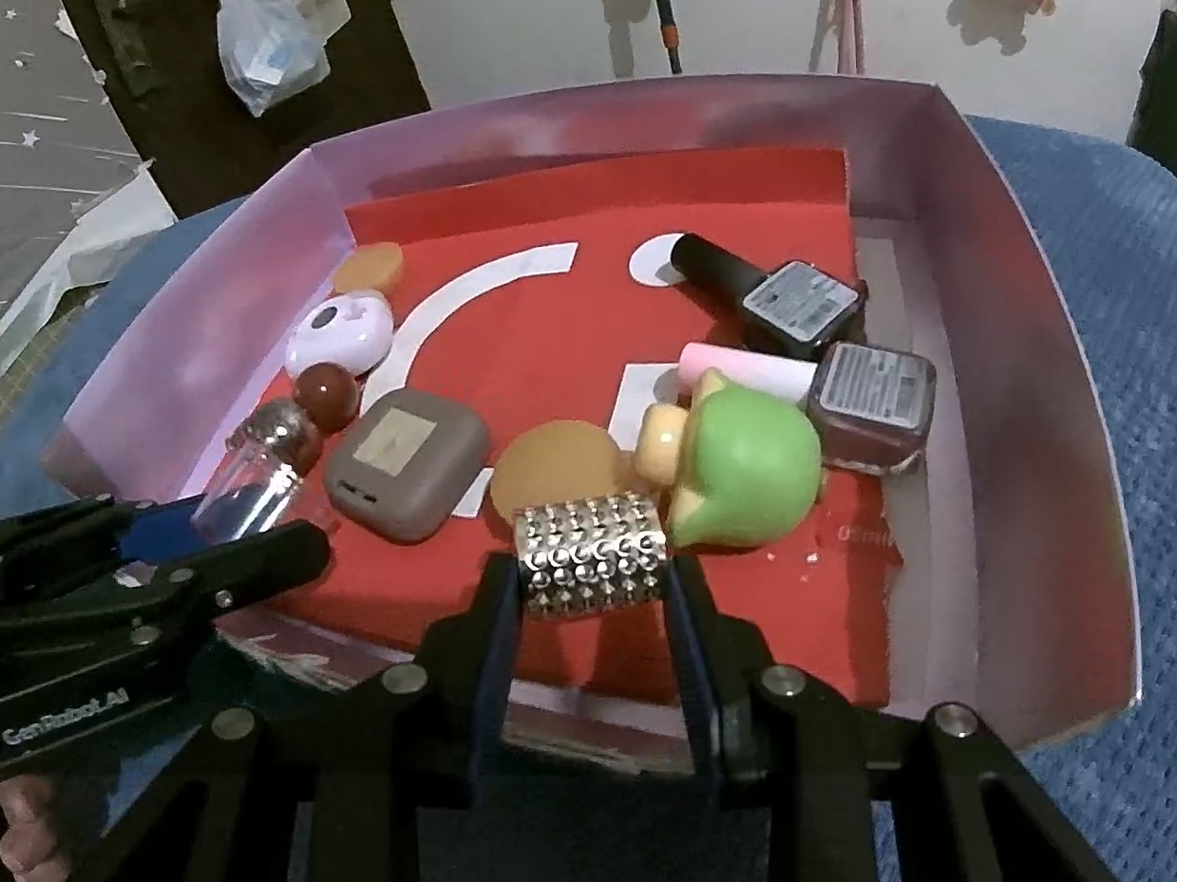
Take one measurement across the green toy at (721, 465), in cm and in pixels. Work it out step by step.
True size ≈ 3.7 cm
Endpoints: (672, 489), (809, 422)
Size in pixels = √((809 − 672)² + (489 − 422)²) = 153 px
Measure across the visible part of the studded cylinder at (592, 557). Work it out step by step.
True size ≈ 2.5 cm
Endpoints: (584, 499), (600, 612)
Size in pixels = √((600 − 584)² + (612 − 499)²) = 114 px
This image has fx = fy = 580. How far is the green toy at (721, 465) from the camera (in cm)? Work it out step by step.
Distance = focal length × true size ÷ size in pixels = 580 × 3.7 ÷ 153 = 14.0 cm
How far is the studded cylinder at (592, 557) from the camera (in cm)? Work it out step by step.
Distance = focal length × true size ÷ size in pixels = 580 × 2.5 ÷ 114 = 12.7 cm
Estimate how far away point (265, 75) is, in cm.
74.7
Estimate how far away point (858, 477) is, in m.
0.152
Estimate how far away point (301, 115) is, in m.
0.955
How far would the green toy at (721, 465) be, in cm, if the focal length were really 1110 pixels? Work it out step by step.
Distance = focal length × true size ÷ size in pixels = 1110 × 3.7 ÷ 153 = 26.8 cm
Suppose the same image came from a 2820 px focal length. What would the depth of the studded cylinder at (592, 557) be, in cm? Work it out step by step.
Distance = focal length × true size ÷ size in pixels = 2820 × 2.5 ÷ 114 = 61.8 cm
